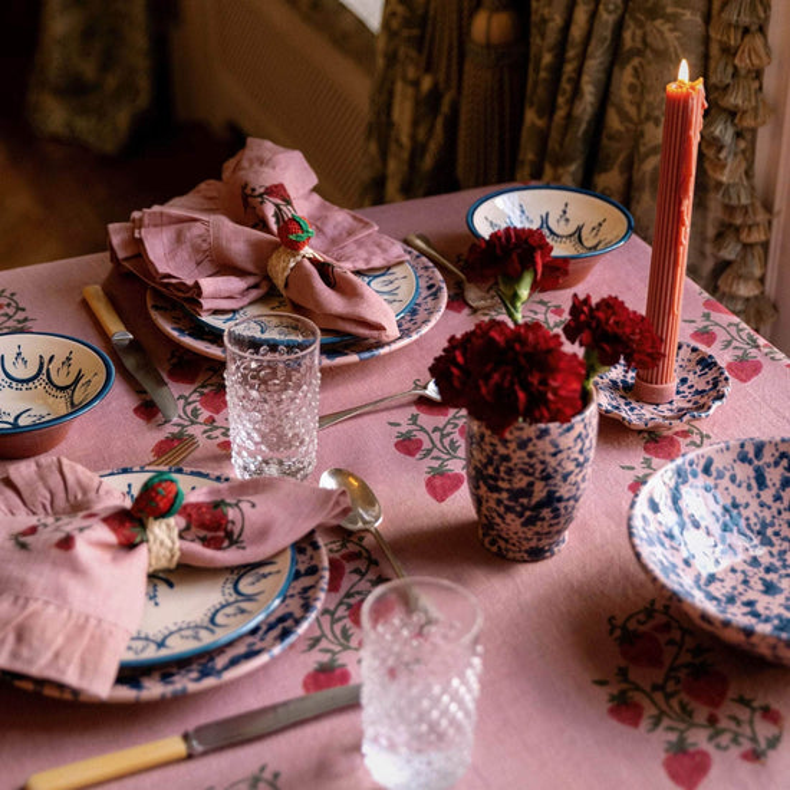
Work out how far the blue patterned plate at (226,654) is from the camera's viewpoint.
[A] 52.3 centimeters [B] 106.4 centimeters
B
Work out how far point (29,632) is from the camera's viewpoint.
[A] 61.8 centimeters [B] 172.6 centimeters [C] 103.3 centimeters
C
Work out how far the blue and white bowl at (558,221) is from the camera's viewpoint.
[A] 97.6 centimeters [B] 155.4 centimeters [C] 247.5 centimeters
B
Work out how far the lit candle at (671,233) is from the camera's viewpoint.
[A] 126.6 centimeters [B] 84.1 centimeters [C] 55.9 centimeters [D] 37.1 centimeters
A
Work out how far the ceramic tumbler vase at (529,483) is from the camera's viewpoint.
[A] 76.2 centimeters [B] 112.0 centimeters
B
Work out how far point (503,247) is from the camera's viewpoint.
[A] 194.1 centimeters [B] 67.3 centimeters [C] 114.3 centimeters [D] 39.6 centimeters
C
